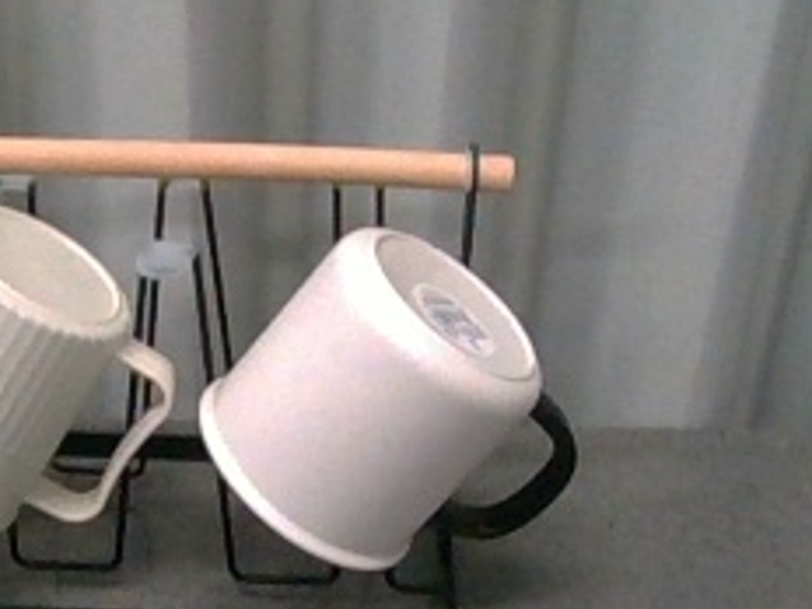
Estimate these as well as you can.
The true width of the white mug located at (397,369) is 0.112 metres.
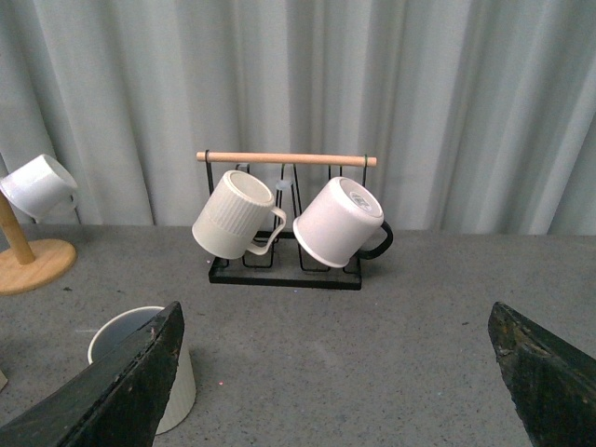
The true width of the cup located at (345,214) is 0.111 metres.
